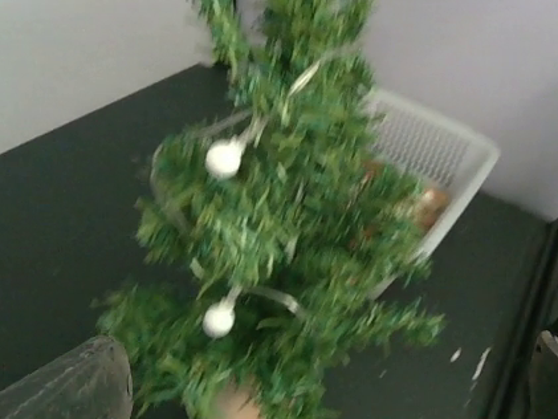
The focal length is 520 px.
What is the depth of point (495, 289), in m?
0.702
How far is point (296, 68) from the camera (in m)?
0.241
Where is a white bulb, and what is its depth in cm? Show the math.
Position in the image: (218, 321)
Opposite edges: (218, 302), (218, 337)
Apparent size = 337 - 302 = 35 px
Actual size ~ 1.8 cm
Distance = focal length * actual size / apparent size = 520 * 1.8 / 35 = 26.7 cm
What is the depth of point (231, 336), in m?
0.314
